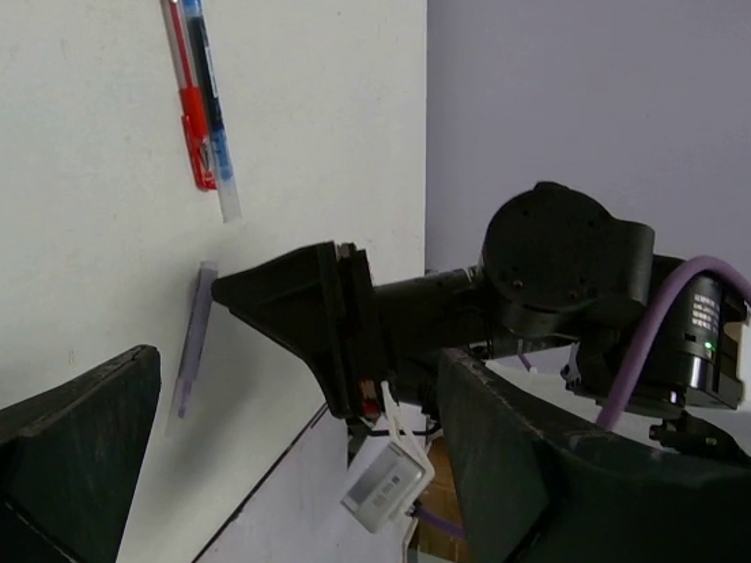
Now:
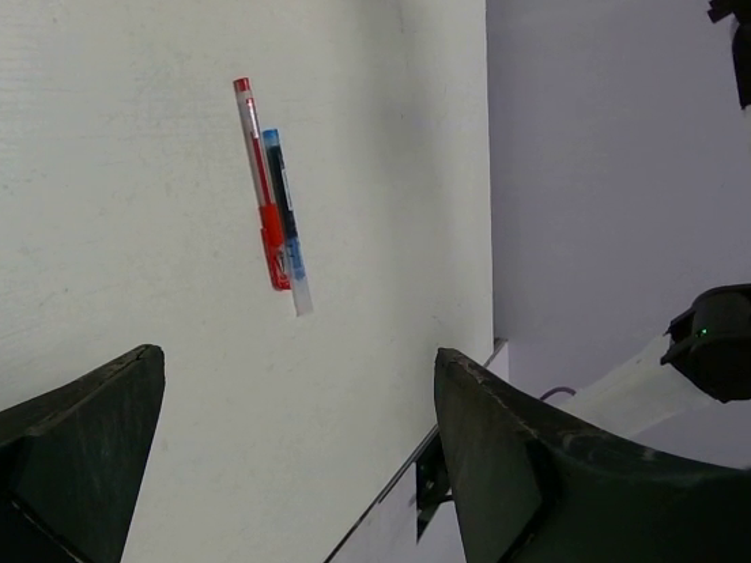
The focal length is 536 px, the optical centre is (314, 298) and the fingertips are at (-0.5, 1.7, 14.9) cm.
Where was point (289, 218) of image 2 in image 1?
[214, 106]
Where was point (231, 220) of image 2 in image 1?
[146, 100]
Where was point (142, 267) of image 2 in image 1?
[35, 139]
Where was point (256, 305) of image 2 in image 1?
[176, 204]
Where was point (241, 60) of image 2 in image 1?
out of view
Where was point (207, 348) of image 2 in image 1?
[121, 249]
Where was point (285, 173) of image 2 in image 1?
[209, 52]
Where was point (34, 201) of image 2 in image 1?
out of view
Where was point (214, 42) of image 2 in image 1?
out of view
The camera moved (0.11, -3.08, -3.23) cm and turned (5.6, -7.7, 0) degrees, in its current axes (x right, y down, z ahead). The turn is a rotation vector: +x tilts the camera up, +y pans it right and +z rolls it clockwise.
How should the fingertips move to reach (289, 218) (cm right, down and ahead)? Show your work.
Same point in image 1: (214, 106)
Lens distortion: small
With the camera's turn undone = (214, 106) rotated by (-5.6, 7.7, 0) degrees = (289, 166)
Shift in y = 166 − 218 = -52 px
Pixels from centre = 166 − 298 = -132 px
Depth = (focal length × move down − pixels from centre × move ahead) / shift = (536 × (-3.08) − (-132) × (-3.23)) / (-52) = (-1650.88 − 426.36) / (-52) = -2077.24 / (-52) = 39.9 cm
Right of the camera = (x − centre x) × depth / focal length = (289 − 314) × 39.9 / 536 = -1.9 cm
Down from the camera = (y − centre y) × depth / focal length = (218 − 298) × 39.9 / 536 = -6.0 cm
From the fingertips = (right, down, depth) − fingertips = (-1.9, -6.0, 39.9) − (-0.5, 1.7, 14.9) = (-1.4, -7.7, 25.0) cm
Between the fingers? no
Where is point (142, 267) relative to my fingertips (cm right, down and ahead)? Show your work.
Same point in image 1: (35, 139)
Lens distortion: small
With the camera's turn undone = (35, 139) rotated by (-5.6, 7.7, 0) degrees = (126, 202)
Shift in y = 202 − 267 = -65 px
Pixels from centre = 202 − 298 = -96 px
Depth = (focal length × move down − pixels from centre × move ahead) / shift = (536 × (-3.08) − (-96) × (-3.23)) / (-65) = (-1650.88 − 310.08) / (-65) = -1960.96 / (-65) = 30.2 cm
Right of the camera = (x − centre x) × depth / focal length = (142 − 314) × 30.2 / 536 = -9.7 cm
Down from the camera = (y − centre y) × depth / focal length = (267 − 298) × 30.2 / 536 = -1.7 cm
From the fingertips = (right, down, depth) − fingertips = (-9.7, -1.7, 30.2) − (-0.5, 1.7, 14.9) = (-9.2, -3.4, 15.3) cm
Between the fingers? no
